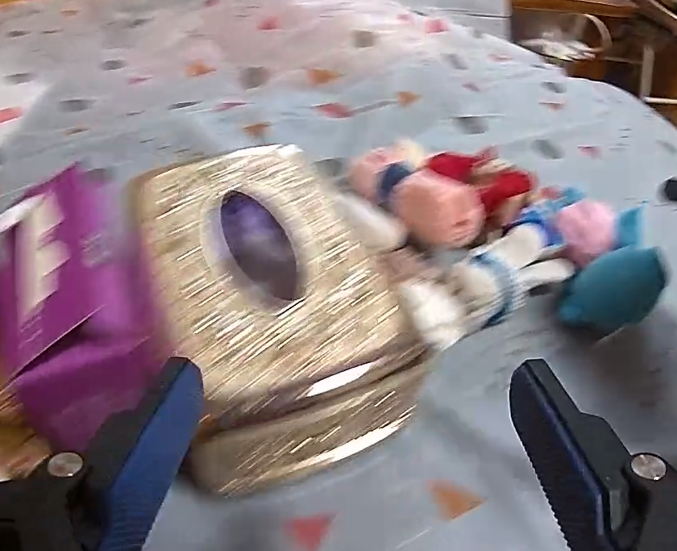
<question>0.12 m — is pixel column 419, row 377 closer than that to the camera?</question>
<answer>no</answer>
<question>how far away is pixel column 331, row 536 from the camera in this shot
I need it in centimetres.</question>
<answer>24 cm</answer>
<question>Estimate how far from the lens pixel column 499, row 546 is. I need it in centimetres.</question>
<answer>24 cm</answer>
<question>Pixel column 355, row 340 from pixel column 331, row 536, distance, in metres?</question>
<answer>0.12 m</answer>
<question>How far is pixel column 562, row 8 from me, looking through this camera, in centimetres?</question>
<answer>87 cm</answer>
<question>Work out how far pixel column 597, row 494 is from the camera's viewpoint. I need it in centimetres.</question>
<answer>7 cm</answer>
